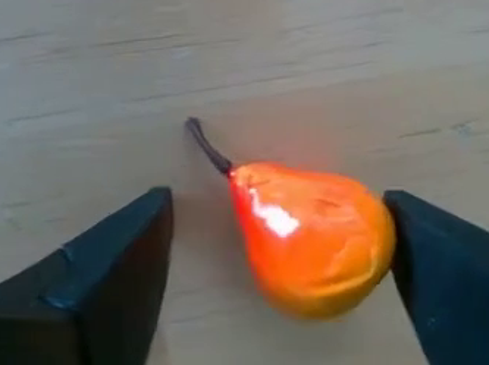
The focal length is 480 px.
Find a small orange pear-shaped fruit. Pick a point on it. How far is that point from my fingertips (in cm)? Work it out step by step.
Where the fingertips would meet: pixel (274, 212), depth ≈ 11.0 cm
Small orange pear-shaped fruit: pixel (316, 242), depth ≈ 8.8 cm
Ahead = object depth − fingertip depth = 8.8 − 11.0 = -2.2 cm
Right of the fingertips ≈ 0.6 cm
Down from the fingertips ≈ 0.2 cm
Total distance = √(ahead² + right² + down²) = √((-2.2)² + 0.6² + 0.2²) = 2.3 cm
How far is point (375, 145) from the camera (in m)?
0.117
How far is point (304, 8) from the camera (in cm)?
10.7
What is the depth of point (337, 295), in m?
0.087
